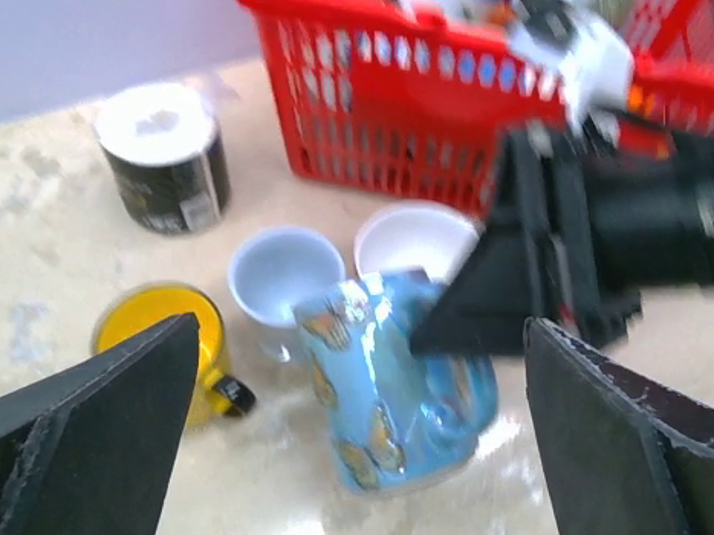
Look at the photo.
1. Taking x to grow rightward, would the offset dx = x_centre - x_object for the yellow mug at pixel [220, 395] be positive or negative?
positive
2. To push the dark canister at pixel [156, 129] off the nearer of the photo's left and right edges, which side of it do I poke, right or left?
right
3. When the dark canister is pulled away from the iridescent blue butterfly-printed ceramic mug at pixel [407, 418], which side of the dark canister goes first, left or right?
left
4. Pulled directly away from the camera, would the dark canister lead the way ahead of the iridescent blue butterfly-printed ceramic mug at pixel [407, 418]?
yes
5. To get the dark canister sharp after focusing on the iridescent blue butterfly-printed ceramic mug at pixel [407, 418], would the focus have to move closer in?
no
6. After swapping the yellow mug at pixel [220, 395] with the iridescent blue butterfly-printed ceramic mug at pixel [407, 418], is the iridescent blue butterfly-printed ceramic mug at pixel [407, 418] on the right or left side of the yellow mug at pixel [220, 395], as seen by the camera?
left
